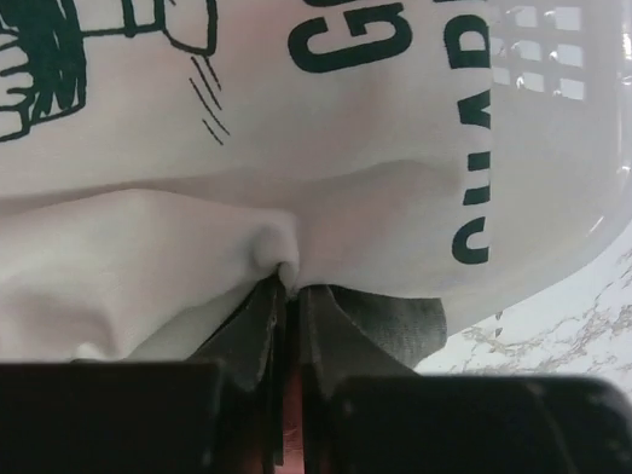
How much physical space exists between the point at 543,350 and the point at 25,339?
349 mm

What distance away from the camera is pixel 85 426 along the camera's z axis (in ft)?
0.10

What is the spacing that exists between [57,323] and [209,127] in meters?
0.07

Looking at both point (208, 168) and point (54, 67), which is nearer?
point (54, 67)

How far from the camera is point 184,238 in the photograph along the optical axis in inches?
5.14

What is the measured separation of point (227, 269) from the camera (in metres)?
0.13

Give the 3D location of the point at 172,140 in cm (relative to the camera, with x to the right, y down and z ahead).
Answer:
(-3.8, -2.5, 12.2)

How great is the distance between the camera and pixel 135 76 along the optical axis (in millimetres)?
113

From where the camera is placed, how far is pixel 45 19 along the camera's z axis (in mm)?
100

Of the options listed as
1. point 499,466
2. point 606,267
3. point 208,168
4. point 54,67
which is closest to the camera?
point 499,466

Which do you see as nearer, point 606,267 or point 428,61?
point 428,61

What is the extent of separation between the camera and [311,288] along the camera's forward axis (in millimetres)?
121

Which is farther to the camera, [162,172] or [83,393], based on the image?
[162,172]

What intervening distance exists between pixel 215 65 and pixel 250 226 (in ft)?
0.14

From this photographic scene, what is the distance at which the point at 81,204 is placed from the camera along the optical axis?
0.12 meters

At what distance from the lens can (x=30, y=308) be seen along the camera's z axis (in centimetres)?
12.9

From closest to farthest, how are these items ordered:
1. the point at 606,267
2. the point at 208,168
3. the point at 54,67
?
the point at 54,67, the point at 208,168, the point at 606,267

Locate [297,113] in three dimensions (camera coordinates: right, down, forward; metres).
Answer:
(-0.005, -0.032, 0.123)

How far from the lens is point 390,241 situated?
13.3 centimetres

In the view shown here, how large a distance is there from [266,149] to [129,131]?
35mm

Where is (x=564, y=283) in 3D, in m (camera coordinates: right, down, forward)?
(0.168, 0.031, 0.326)

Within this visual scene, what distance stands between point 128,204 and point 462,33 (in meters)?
0.10

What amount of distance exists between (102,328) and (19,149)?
0.05 meters
